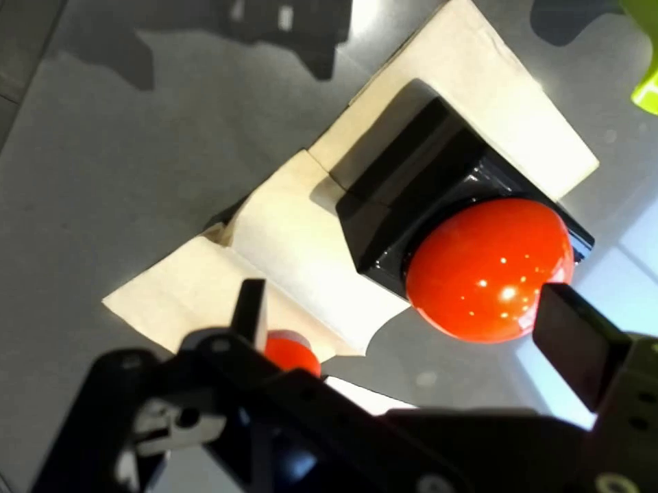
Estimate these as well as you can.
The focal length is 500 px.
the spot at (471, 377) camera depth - 0.48 metres
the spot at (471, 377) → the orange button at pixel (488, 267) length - 0.27 metres
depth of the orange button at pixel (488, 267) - 0.24 metres
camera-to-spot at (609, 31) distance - 0.30 metres
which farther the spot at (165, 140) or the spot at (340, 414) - the spot at (165, 140)
